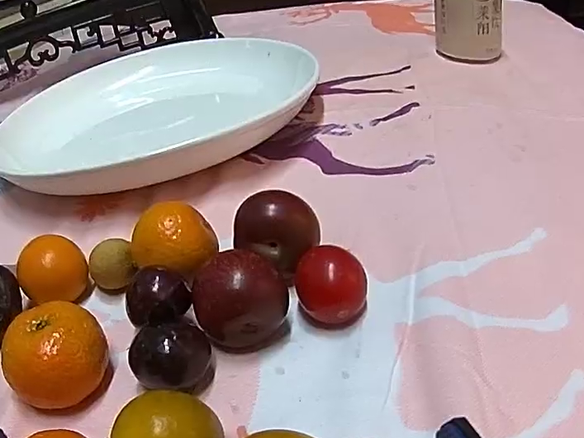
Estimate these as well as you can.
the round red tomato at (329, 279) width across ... 2.9cm
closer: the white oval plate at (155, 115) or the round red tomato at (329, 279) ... the round red tomato
